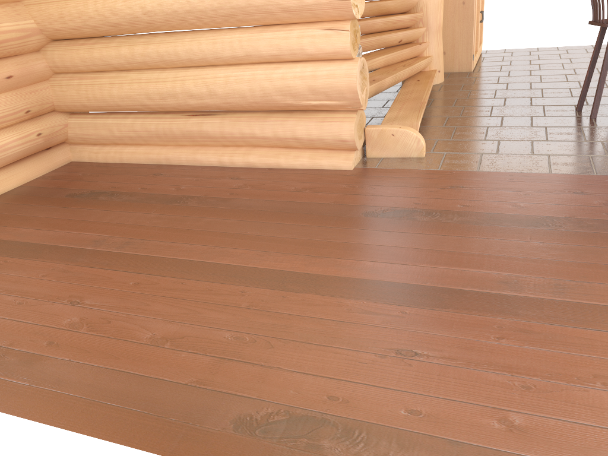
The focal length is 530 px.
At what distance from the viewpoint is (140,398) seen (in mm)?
2199

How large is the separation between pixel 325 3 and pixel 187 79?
1.45m

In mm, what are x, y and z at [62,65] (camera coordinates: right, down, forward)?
(-2327, -1571, 5076)

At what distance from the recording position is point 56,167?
17.5ft

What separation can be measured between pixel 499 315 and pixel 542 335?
0.21 metres

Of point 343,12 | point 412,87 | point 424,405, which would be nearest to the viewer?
point 424,405

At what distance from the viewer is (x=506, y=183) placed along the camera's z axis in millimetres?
3853

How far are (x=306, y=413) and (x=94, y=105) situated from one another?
4.19 metres

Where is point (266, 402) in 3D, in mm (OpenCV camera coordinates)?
(-148, 697, 2106)

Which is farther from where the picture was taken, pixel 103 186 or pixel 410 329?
pixel 103 186

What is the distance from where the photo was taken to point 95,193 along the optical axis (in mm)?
4535

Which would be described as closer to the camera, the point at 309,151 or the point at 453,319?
the point at 453,319

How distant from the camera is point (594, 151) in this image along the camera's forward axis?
14.0ft

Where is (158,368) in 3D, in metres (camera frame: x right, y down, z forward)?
(-0.65, 0.63, 2.36)

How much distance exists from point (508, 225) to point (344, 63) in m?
1.81

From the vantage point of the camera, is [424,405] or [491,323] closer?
[424,405]

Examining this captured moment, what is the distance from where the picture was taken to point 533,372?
83.0 inches

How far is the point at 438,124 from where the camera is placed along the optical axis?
5.39 m

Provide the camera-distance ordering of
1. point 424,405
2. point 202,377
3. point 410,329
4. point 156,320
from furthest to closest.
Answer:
point 156,320
point 410,329
point 202,377
point 424,405

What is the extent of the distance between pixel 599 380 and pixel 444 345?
600 mm

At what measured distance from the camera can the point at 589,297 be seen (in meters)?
2.52

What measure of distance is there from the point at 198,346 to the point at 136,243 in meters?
1.34

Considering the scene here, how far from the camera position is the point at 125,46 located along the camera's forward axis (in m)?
4.76
